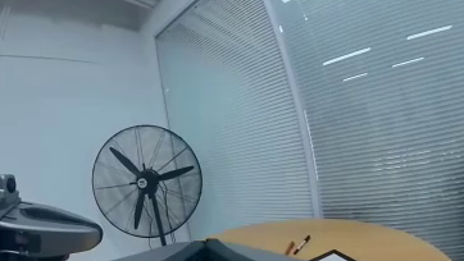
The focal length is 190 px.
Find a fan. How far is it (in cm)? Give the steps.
Position in the image: (145, 170)
Endpoints: (105, 143), (188, 218)
Apparent size = √((188 − 105)² + (218 − 143)²) = 112 px
Actual size ≈ 75.2 cm
Depth = focal length × actual size / apparent size = 190 × 75.2 / 112 = 127.6 cm
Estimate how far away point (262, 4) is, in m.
0.994
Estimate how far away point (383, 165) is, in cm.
67.8
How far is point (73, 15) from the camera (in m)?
1.444
